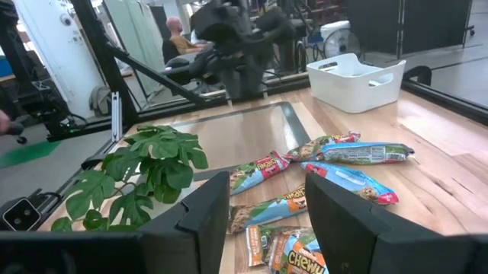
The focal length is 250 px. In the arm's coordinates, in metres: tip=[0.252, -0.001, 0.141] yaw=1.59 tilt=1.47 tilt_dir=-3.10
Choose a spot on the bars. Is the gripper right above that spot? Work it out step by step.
Bars: pixel (351, 152)
Spot straight below the gripper: below the image
Error right in the image ≈ 0.120 m
Error up in the image ≈ 0.220 m
Image right, in the arm's axes = (cos(yaw), sin(yaw)) = (cos(1.59), sin(1.59)) = (-0.019, 1.000)
Image up, in the arm's axes = (-sin(yaw), cos(yaw)) = (-1.000, -0.019)
Move = error right × image right + error up × image up = 0.120 × (-0.019, 1.000) + 0.220 × (-1.000, -0.019) = (-0.222, 0.116) m
New position = tip + move = (0.252, -0.001) + (-0.222, 0.116) = (0.030, 0.115) m
Length of the move = √((-0.222)² + 0.116²) = 0.250 m
Lined up (within 0.02 m)? 0.250 ≥ 0.02, so no
